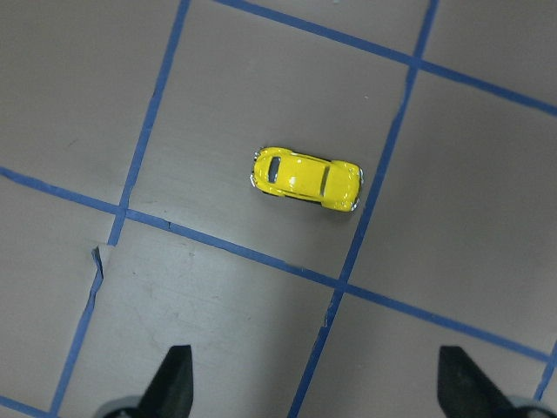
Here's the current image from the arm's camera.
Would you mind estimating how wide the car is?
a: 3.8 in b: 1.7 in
b: 1.7 in
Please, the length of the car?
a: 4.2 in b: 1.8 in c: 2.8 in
a: 4.2 in
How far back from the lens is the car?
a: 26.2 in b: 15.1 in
b: 15.1 in
